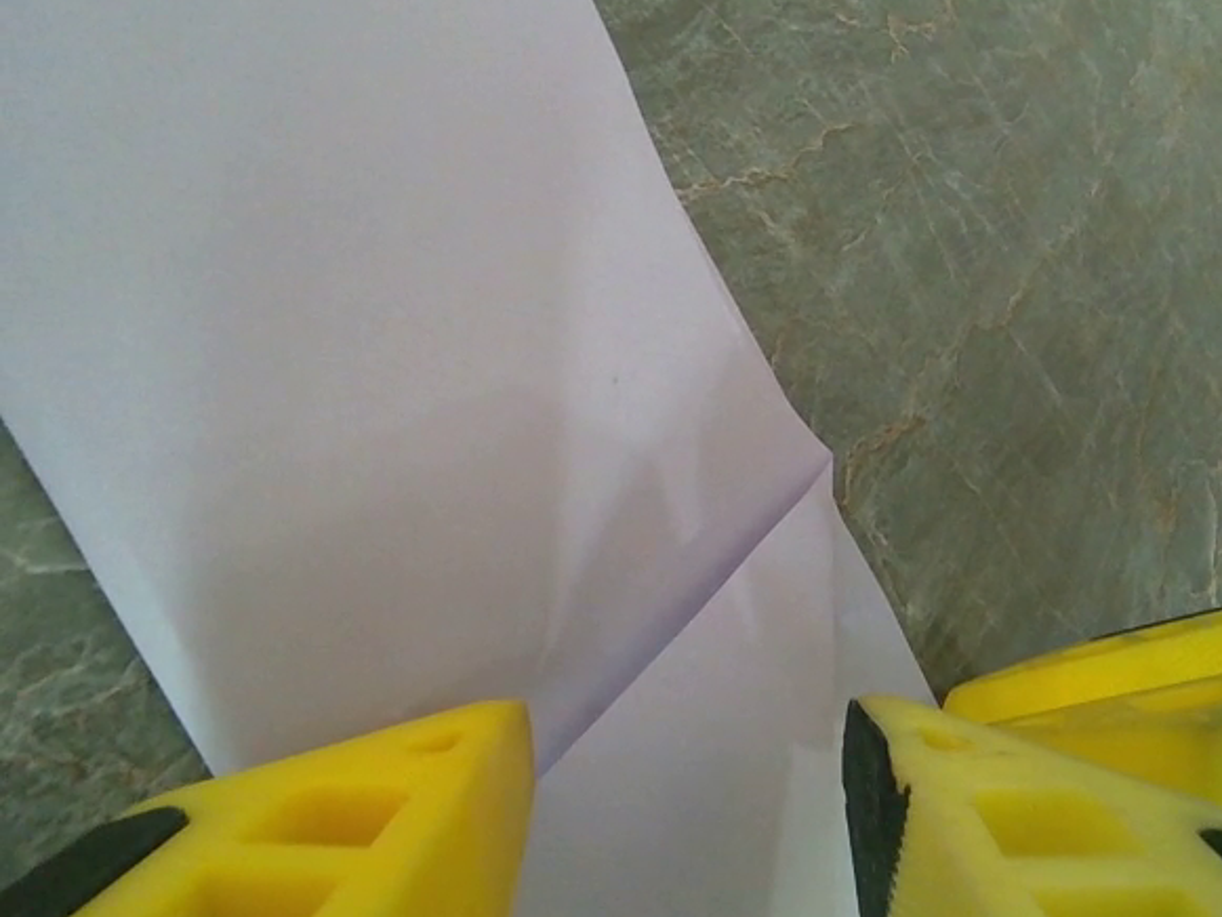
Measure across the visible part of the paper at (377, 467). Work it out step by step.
Physical size ≈ 9.6 cm
Edge pixels: (113, 604), (723, 290)
Apparent size = √((723 − 113)² + (604 − 290)²) = 686 px
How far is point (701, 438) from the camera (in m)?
0.130
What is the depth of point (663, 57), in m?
0.146
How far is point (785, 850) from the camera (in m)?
0.122
